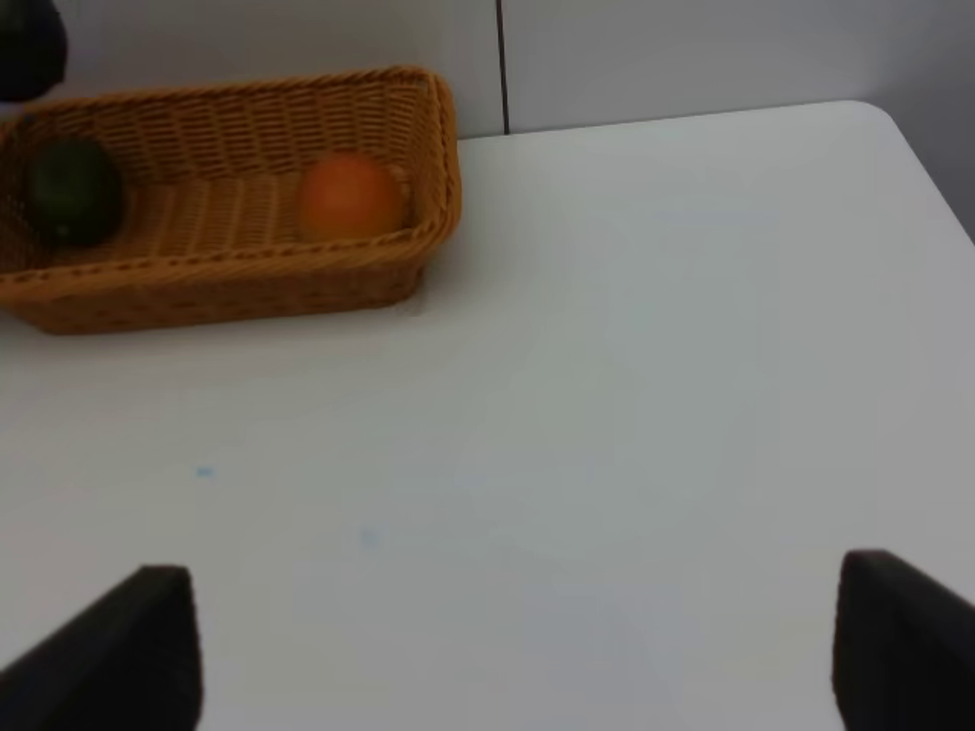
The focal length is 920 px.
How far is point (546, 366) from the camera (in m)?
0.51
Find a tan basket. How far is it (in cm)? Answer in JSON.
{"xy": [235, 181], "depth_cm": 63.8}
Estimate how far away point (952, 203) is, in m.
0.75
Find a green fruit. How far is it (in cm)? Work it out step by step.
Pixel: (72, 186)
Endpoints: (74, 139), (74, 245)
Apparent size = 245 - 139 = 106 px
Real size ≈ 6.7 cm
Distance = focal length · real size / apparent size = 920 · 6.7 / 106 = 58.2 cm
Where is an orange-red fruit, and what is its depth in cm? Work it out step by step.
Pixel: (351, 198)
Endpoints: (298, 199), (399, 191)
Apparent size = √((399 - 298)² + (199 - 191)²) = 101 px
Real size ≈ 6.1 cm
Distance = focal length · real size / apparent size = 920 · 6.1 / 101 = 55.6 cm
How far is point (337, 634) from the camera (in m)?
0.41
